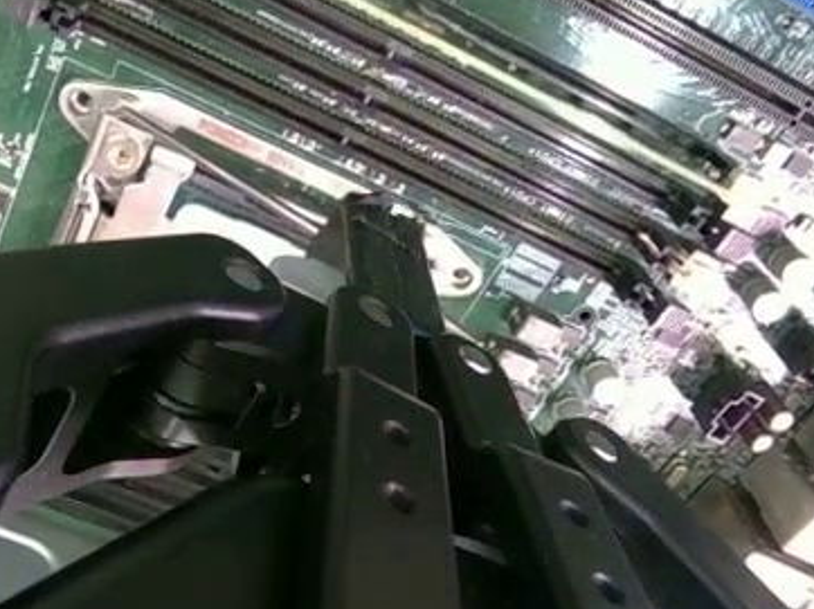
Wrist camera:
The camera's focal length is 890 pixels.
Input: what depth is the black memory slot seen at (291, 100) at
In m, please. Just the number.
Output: 0.186
